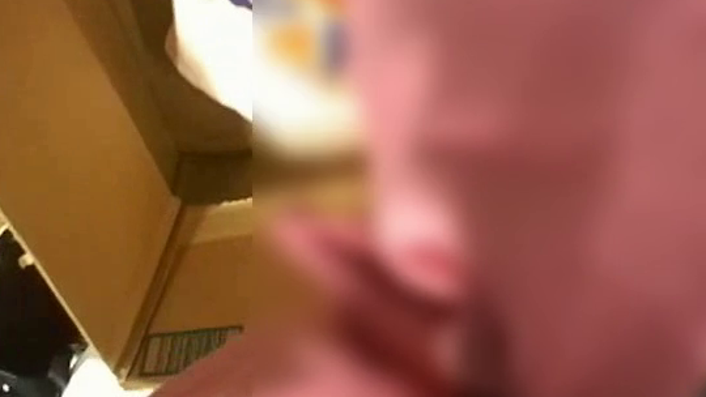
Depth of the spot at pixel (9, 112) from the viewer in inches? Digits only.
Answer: 23.5
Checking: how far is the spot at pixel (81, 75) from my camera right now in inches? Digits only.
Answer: 27.3
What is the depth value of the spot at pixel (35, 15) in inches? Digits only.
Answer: 25.5
